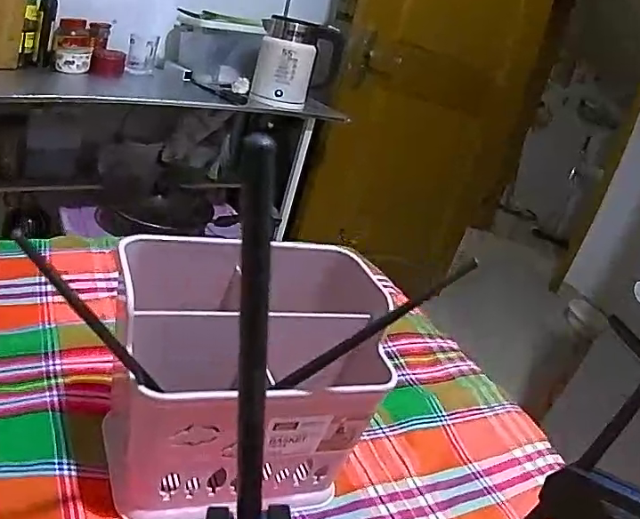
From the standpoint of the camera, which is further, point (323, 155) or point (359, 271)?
point (323, 155)

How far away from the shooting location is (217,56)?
4.762ft

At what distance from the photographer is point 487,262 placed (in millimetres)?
3009

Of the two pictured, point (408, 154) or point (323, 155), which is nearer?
point (323, 155)

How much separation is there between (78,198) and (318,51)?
0.778 metres

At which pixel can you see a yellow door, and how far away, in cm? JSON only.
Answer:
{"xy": [440, 37], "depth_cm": 162.2}

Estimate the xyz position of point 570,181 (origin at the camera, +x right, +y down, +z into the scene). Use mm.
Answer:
(1932, -679, 3926)

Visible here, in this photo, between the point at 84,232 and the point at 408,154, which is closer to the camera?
the point at 84,232

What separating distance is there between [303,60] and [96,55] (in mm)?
561

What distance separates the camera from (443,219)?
209.4cm

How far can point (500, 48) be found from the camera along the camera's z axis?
1.784 meters

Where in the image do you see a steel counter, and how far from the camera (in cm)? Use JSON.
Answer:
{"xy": [93, 91], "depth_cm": 115.4}

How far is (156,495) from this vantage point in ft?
0.896

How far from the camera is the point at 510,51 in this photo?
1818 mm

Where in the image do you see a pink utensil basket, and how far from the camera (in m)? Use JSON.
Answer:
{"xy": [171, 440], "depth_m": 0.252}

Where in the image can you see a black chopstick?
[255, 322]

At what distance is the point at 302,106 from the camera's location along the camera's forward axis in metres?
1.398

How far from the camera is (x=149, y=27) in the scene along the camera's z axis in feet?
4.888

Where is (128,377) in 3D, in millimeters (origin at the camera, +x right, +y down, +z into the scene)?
(-88, 53, 238)

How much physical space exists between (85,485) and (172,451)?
8.0cm

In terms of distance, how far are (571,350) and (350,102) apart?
1622 millimetres
